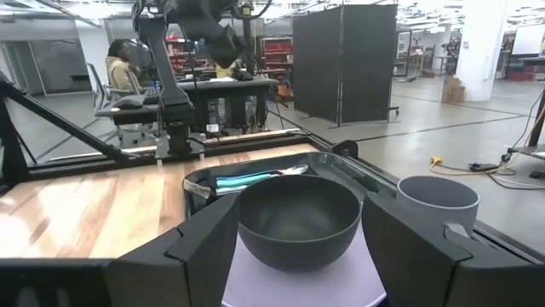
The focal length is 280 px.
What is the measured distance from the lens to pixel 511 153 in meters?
3.221

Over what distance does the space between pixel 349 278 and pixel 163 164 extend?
552 millimetres

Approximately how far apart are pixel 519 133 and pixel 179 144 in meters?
5.037

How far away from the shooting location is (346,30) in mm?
4173

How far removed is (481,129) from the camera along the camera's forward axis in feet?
13.941

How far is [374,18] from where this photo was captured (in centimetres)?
419.4

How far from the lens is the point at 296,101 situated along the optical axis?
541.0 centimetres

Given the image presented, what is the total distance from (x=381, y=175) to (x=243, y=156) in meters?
0.357

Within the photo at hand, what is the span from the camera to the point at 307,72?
16.351 ft

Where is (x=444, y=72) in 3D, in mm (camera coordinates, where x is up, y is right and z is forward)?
(1697, 3461, 5557)

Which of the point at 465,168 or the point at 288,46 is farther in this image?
the point at 288,46

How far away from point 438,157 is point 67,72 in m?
5.431

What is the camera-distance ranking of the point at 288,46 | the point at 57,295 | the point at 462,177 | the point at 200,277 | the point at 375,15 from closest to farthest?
the point at 57,295, the point at 200,277, the point at 462,177, the point at 375,15, the point at 288,46

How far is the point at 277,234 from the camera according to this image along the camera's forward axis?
0.359 metres

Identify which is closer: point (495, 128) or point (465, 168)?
point (465, 168)

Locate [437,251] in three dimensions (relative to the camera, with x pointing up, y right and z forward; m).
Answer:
(-0.022, 0.038, 0.063)

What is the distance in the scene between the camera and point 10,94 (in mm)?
572

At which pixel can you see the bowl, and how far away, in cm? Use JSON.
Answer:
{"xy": [297, 217], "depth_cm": 37.6}
